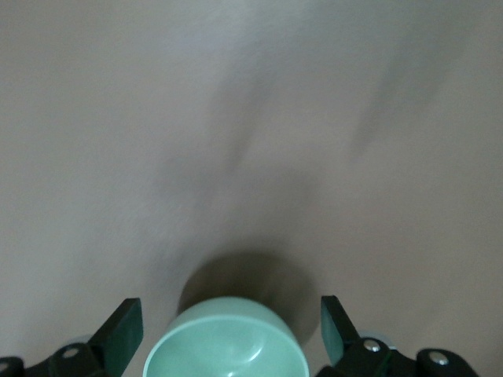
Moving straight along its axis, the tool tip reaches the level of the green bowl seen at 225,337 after 10.8cm.
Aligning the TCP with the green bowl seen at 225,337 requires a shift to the left.
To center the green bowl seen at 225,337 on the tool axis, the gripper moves 1.4cm to the left and 9.1cm down.
